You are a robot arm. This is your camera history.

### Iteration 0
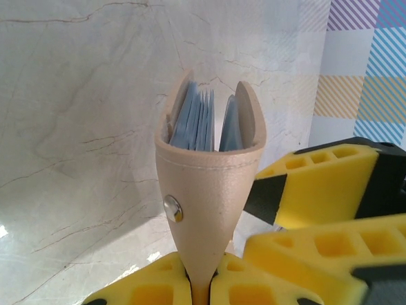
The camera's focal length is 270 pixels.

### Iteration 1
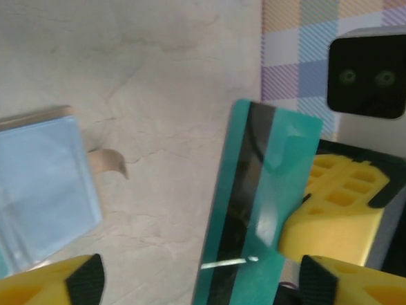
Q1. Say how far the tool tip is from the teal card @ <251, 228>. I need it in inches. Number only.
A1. 0.9


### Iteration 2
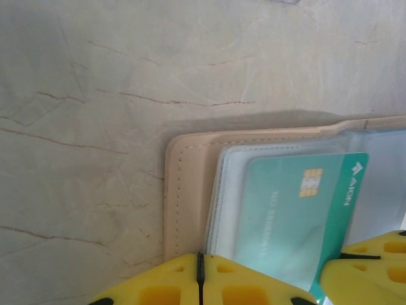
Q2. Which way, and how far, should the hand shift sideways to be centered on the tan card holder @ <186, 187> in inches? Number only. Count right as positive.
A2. -0.2


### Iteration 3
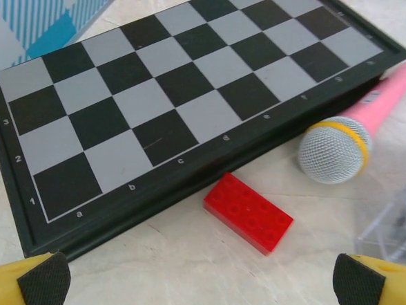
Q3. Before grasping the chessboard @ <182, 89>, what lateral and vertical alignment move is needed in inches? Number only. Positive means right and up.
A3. -0.6, 1.2

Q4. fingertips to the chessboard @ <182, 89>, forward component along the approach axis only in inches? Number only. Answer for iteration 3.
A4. 6.7

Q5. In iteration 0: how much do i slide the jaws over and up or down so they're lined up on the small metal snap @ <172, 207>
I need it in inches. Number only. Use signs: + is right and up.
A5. -0.3, 1.4

